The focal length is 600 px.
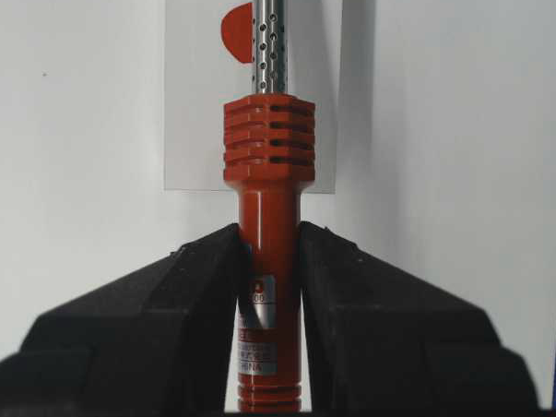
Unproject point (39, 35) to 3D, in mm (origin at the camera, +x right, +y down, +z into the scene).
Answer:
(-81, -59, 204)

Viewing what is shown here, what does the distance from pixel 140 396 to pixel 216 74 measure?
0.144 m

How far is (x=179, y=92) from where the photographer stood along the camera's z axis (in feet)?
0.650

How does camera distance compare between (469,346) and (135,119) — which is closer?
(469,346)

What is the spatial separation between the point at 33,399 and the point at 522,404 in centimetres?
5.6

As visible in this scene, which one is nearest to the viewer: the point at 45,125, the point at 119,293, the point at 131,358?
the point at 131,358

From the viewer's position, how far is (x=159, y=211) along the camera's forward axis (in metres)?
0.210

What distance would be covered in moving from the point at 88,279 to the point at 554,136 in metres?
0.173

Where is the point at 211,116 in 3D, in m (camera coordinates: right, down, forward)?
(-0.022, -0.030, 0.197)

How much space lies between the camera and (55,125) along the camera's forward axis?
206 mm

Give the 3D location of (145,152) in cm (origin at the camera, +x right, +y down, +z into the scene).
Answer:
(-4.6, -1.9, 20.8)

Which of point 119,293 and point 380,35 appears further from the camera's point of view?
point 380,35

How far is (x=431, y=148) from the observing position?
8.39 inches

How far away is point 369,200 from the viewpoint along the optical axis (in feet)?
0.700

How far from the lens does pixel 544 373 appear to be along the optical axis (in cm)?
22.0

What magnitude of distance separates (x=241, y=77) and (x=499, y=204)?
0.102 m

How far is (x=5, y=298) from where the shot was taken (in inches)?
8.27

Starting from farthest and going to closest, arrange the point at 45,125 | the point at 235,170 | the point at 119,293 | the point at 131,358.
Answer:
the point at 45,125
the point at 235,170
the point at 119,293
the point at 131,358

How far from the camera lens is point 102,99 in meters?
0.206

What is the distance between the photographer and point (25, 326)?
21.1cm

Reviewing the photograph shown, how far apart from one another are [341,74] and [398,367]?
15.1 centimetres

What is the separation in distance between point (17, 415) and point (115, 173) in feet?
0.489
